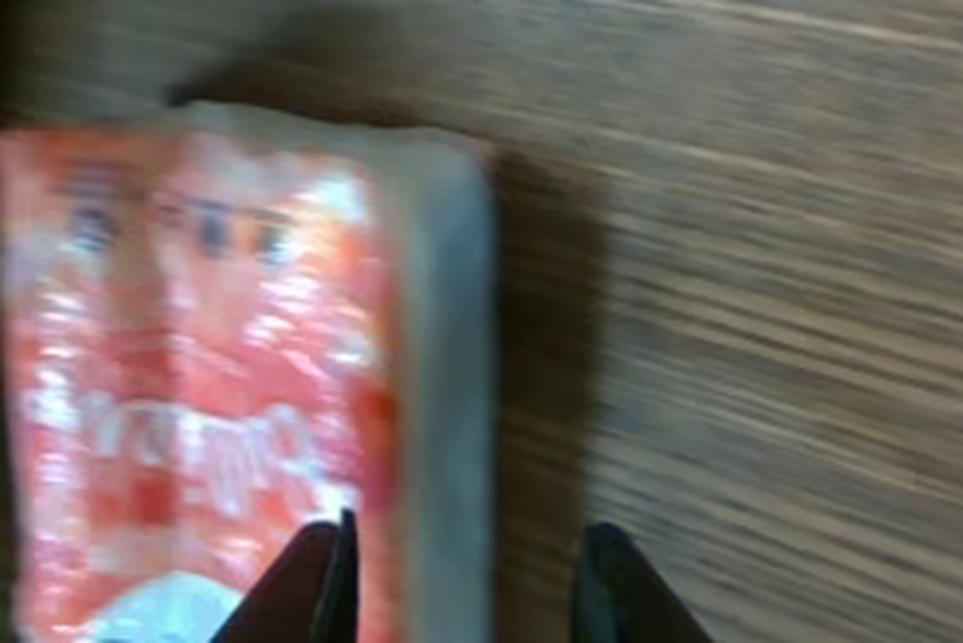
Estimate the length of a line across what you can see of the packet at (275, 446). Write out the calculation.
Real size ≈ 5.4 cm
Edges: (14, 452), (489, 442)
Apparent size = √((489 - 14)² + (452 - 442)²) = 475 px
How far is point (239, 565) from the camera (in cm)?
11.8
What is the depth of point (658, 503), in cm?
12.0
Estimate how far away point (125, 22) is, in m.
0.145
